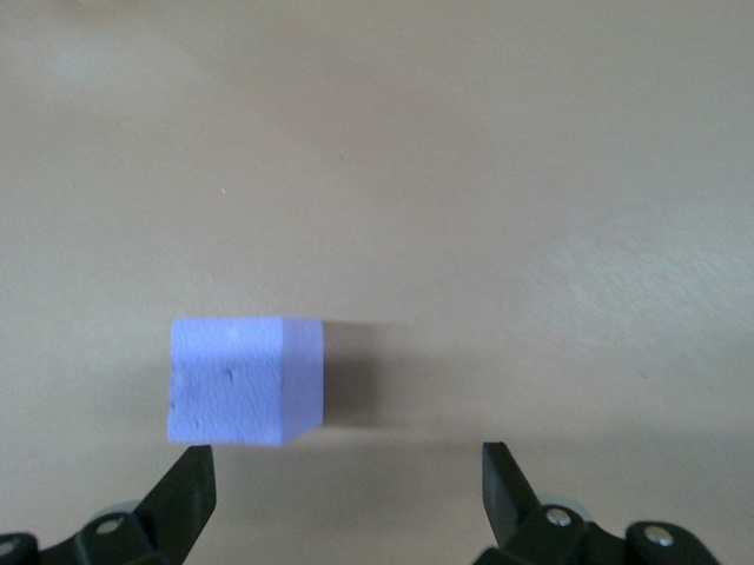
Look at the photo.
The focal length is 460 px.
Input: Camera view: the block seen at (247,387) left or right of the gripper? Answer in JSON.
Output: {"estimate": "left"}
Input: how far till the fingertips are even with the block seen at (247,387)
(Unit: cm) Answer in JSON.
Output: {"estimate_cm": 5}
